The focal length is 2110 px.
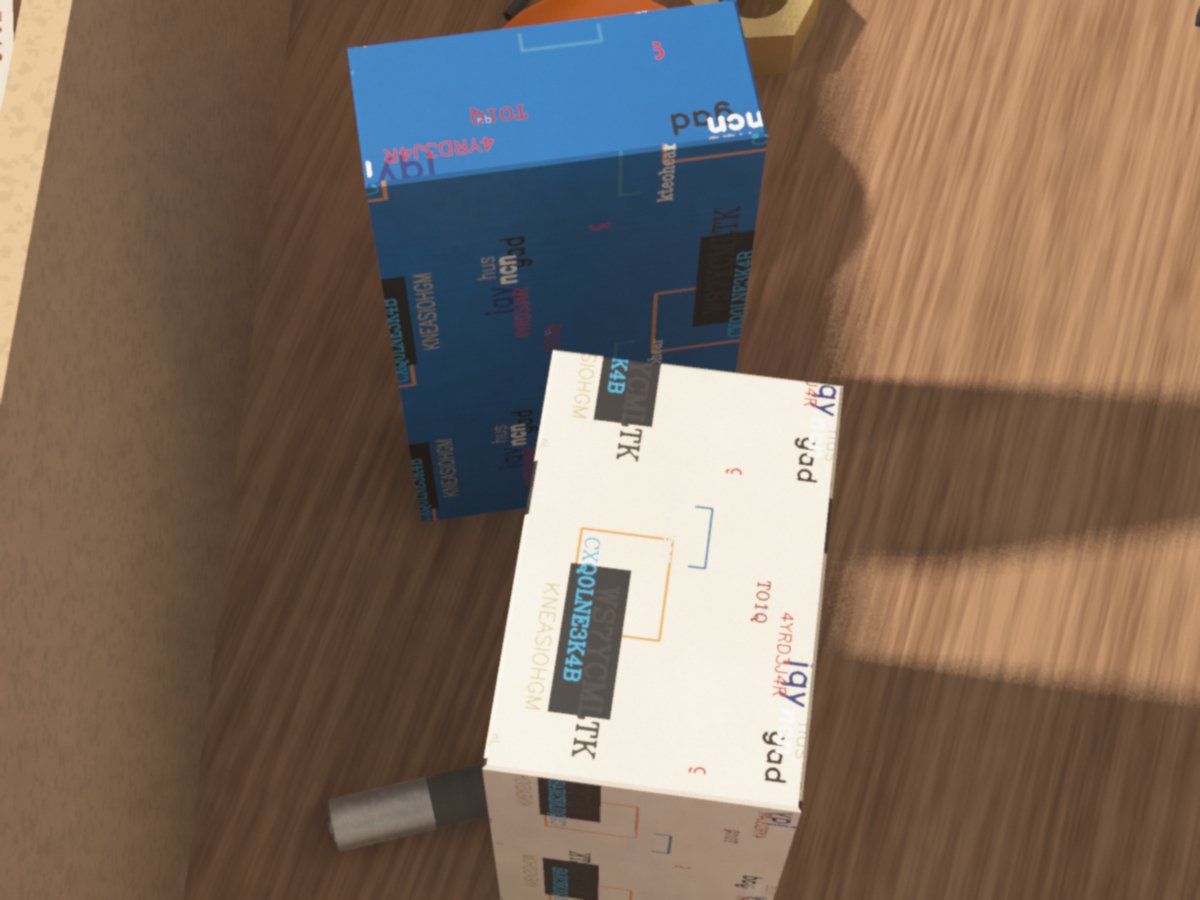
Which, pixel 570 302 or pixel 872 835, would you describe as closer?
pixel 570 302

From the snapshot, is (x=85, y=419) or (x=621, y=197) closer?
(x=85, y=419)

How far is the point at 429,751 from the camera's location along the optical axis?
1.911ft

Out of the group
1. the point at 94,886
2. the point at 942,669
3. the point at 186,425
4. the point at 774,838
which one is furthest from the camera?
the point at 942,669

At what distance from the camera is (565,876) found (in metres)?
0.480

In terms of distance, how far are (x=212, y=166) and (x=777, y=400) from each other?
19.7 cm

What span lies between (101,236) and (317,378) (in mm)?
185

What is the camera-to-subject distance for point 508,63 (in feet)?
1.537

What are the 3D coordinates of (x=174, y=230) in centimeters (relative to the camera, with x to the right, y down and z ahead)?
(-10.6, -5.5, 52.5)

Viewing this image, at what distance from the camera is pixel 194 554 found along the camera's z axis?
0.563 metres

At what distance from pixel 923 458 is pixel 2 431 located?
1.032ft

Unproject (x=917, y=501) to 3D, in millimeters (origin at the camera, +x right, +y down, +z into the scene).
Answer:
(93, 15, 617)

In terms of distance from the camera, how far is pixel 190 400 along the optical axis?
551mm

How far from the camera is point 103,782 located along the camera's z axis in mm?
470

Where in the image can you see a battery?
(408, 808)

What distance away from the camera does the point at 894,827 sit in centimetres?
57.4

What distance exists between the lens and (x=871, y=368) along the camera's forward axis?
0.636 m

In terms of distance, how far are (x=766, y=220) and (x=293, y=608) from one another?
0.191 metres
